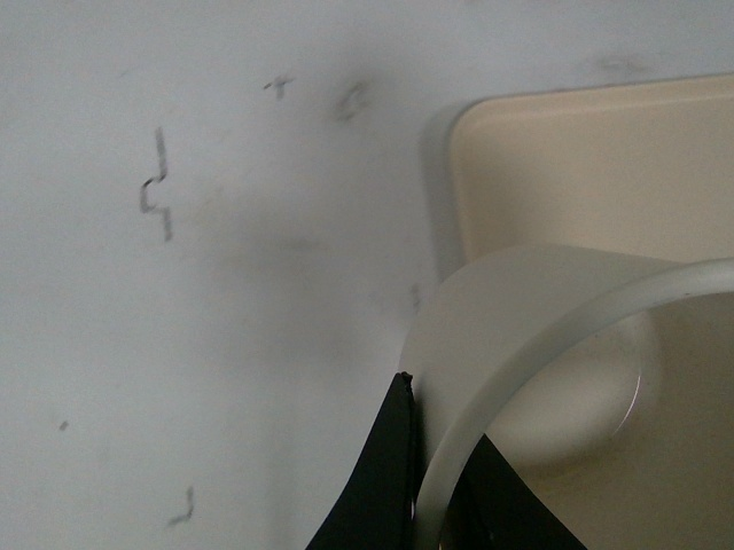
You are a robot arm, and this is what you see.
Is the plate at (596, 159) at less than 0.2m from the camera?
No
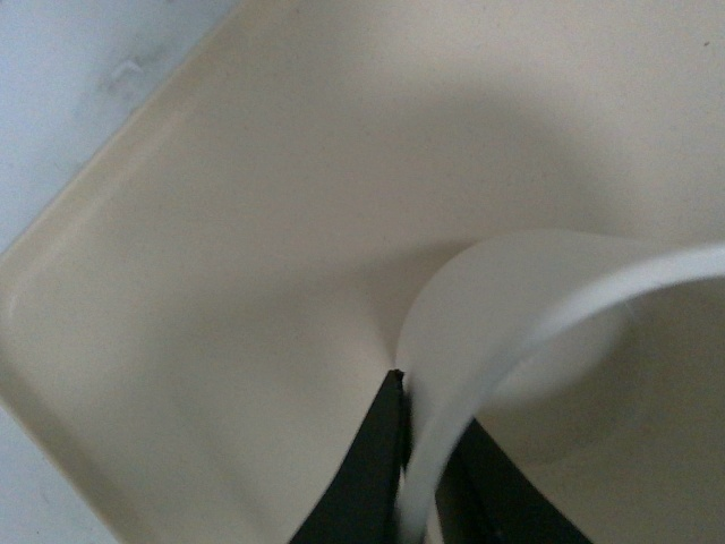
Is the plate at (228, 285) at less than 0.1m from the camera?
No
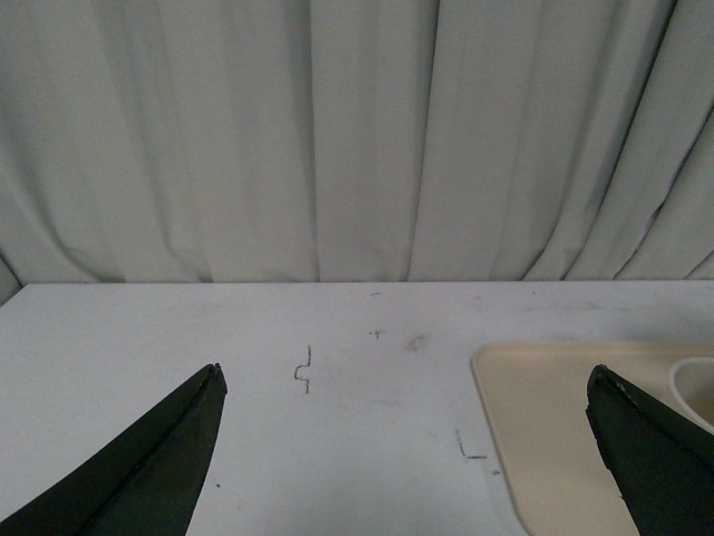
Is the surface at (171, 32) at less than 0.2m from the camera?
No
